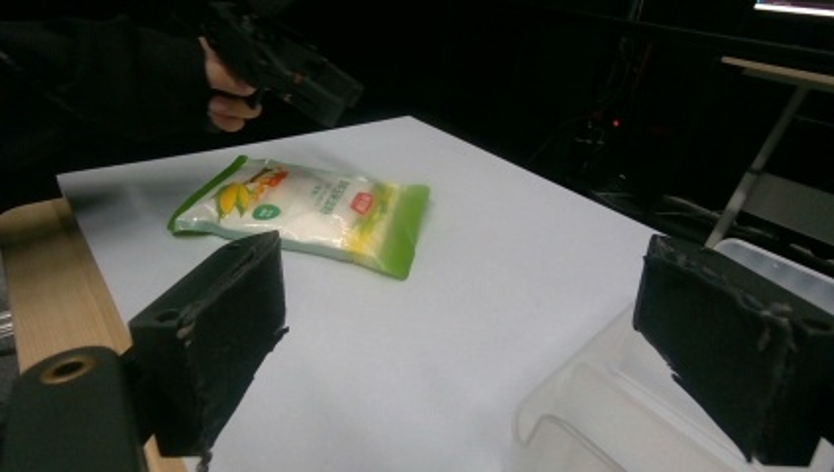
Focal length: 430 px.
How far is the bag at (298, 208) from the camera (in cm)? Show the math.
Real size: about 22.0 cm
Edge pixels: (201, 188), (417, 233)
Size in the image = sqrt((417 - 201)^2 + (233 - 188)^2) = 221 px
Distance = focal length * real size / size in the image = 430 * 22.0 / 221 = 42.8 cm
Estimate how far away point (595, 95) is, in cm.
191.8
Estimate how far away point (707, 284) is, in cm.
7.4
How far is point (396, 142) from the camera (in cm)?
65.1
